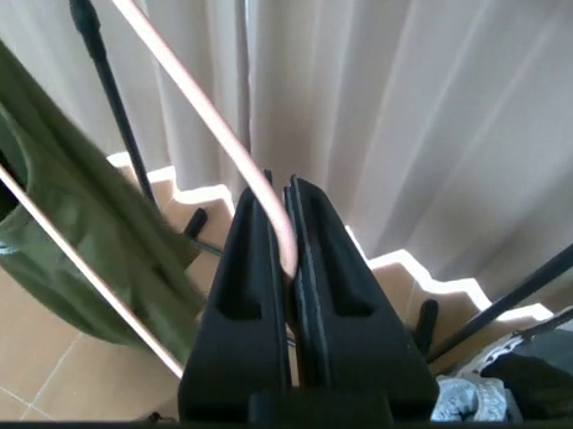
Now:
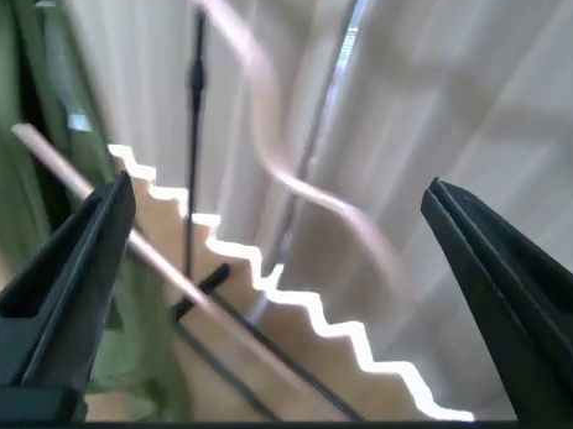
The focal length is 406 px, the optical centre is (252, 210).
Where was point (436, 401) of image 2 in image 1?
[434, 278]
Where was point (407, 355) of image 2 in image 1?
[400, 243]
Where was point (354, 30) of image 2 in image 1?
out of view
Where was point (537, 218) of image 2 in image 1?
[499, 68]
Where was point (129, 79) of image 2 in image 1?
[23, 46]
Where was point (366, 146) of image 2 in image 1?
[302, 43]
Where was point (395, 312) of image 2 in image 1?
[378, 207]
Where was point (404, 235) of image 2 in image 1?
[366, 128]
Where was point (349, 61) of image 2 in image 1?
out of view
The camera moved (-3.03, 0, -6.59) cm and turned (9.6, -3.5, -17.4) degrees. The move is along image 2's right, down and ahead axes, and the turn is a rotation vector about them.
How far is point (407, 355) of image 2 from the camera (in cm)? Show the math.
Match in image 1: (400, 243)
Lens distortion: small
With the camera's turn undone = (400, 243) rotated by (-9.6, 3.5, 17.4) degrees = (406, 364)
Shift in y = 364 - 355 = 9 px, too small to triangulate
Depth ≈ 113.3 cm
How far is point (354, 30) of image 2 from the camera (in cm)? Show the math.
Match in image 1: out of view, so can't triangulate
Depth ≈ 69.9 cm
